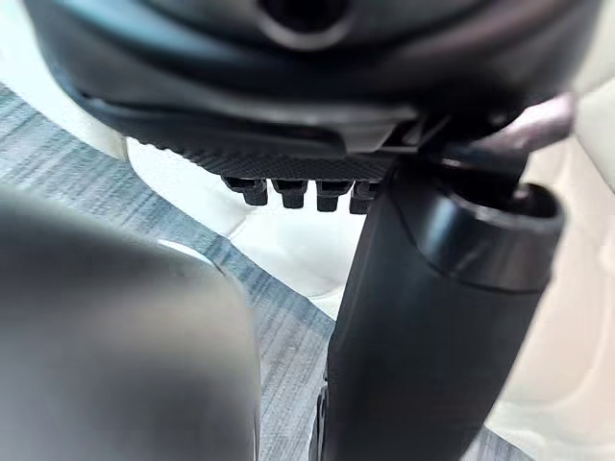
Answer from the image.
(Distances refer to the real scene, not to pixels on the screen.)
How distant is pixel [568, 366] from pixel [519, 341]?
54.8 cm
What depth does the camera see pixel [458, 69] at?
4.1 cm
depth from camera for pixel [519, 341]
5.1 cm
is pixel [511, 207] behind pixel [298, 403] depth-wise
No
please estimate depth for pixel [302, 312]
68.8 cm
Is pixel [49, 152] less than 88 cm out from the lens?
Yes
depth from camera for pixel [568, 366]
43.8 cm
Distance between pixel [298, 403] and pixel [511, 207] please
70.4 cm
